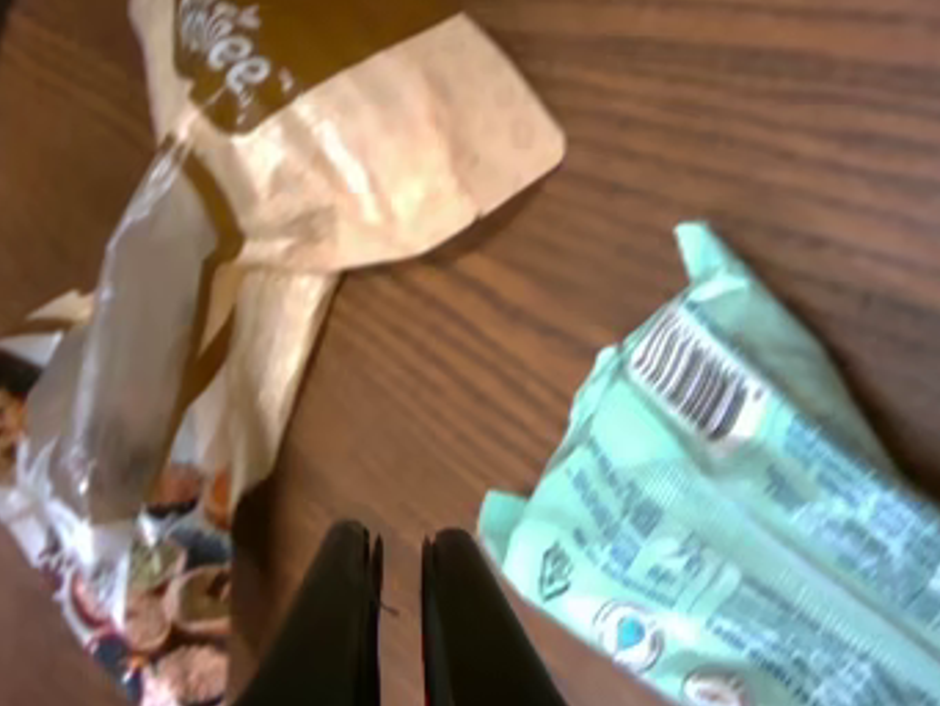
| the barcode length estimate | 2 centimeters |
